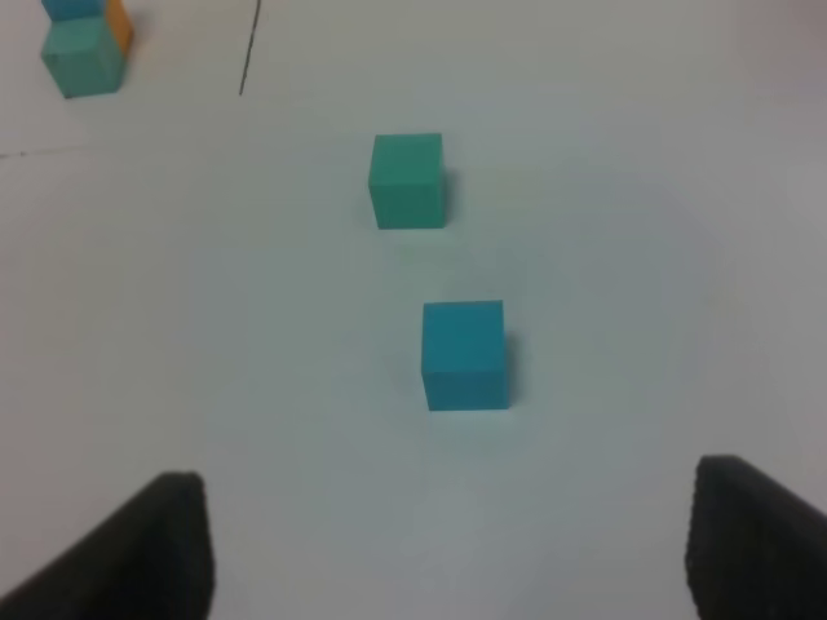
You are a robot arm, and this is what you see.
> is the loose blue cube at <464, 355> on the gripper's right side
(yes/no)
yes
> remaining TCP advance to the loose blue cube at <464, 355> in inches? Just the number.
8.6
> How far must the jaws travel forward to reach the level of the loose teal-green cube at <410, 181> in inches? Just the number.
12.6
